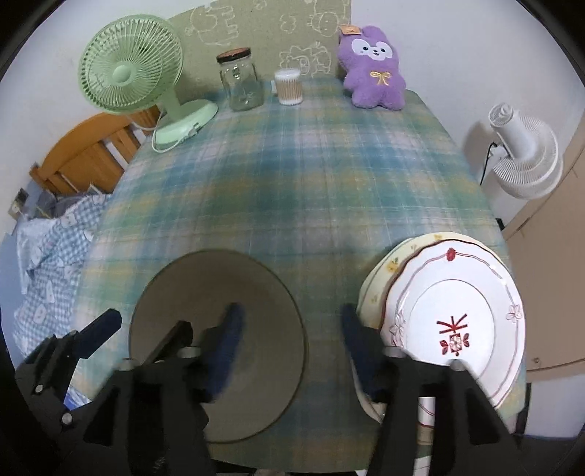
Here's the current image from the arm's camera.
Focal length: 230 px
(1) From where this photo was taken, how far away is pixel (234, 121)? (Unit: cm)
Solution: 40.1 centimeters
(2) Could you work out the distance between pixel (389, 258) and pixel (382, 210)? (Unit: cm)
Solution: 9.5 centimeters
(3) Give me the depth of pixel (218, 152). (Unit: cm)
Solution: 35.6 centimeters
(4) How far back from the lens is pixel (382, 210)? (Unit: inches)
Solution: 10.4 inches
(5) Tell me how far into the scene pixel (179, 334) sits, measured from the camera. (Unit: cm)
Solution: 11.5 centimeters
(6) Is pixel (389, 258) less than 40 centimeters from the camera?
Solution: Yes
